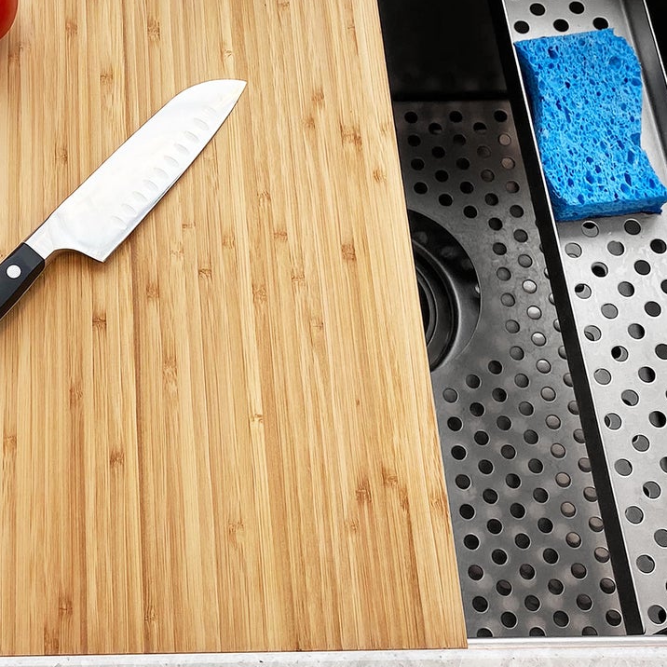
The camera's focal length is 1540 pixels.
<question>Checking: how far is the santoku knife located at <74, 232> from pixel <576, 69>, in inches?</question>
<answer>13.2 inches</answer>
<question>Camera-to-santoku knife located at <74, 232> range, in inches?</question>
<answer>31.3 inches</answer>
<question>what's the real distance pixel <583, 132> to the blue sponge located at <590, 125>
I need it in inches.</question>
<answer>0.3 inches</answer>
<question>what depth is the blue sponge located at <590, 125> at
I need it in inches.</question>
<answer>35.8 inches</answer>
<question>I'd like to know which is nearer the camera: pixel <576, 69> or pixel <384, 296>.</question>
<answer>pixel <384, 296></answer>
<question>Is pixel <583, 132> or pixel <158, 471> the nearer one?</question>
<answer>pixel <158, 471></answer>
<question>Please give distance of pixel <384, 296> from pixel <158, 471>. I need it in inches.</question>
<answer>5.8 inches</answer>
